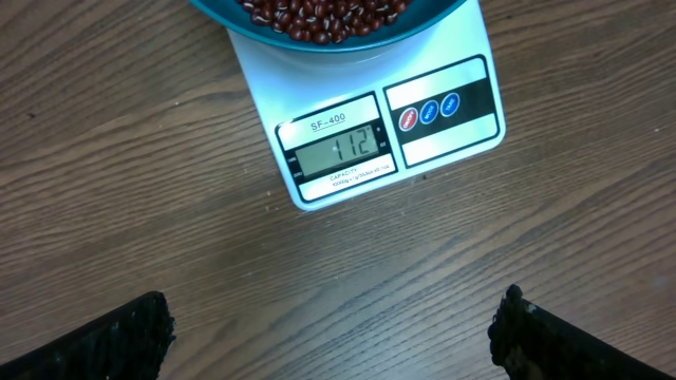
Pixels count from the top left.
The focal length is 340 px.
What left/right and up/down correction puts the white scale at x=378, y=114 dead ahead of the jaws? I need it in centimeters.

2.6 centimeters right, then 1.9 centimeters up

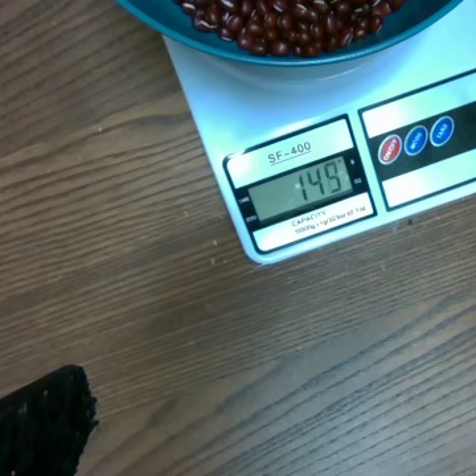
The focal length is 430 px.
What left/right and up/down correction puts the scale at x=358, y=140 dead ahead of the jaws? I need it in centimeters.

2.9 centimeters right, then 2.0 centimeters up

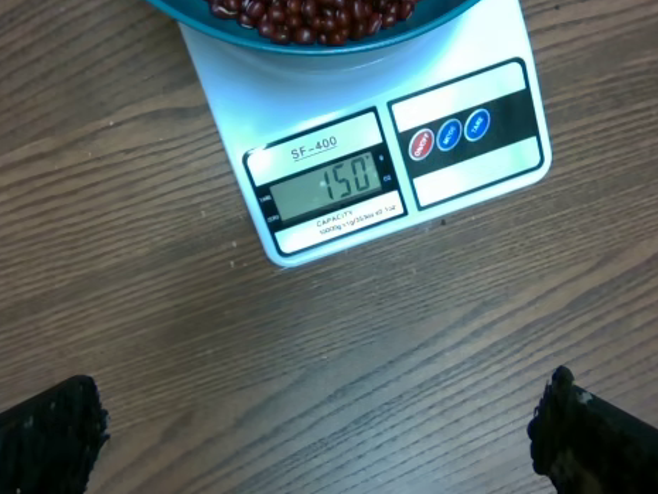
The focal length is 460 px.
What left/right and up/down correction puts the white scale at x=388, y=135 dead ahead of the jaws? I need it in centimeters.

2.9 centimeters right, then 2.0 centimeters up

